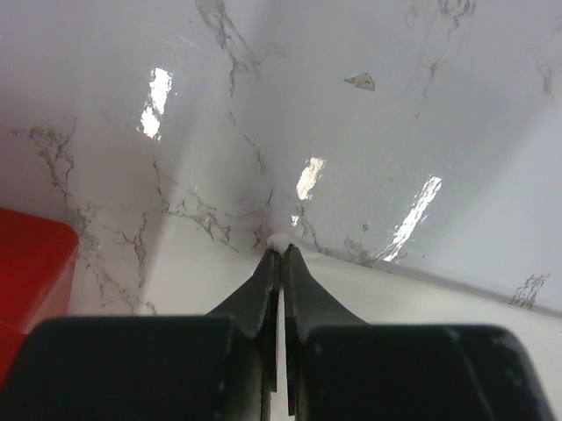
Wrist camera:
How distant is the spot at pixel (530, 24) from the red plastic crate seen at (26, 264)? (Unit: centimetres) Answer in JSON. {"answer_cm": 18.9}
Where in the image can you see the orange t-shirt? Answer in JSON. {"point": null}
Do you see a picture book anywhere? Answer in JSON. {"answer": false}
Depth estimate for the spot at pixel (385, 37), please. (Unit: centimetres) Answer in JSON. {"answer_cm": 11.9}
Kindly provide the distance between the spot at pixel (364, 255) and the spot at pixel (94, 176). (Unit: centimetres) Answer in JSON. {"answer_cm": 11.8}
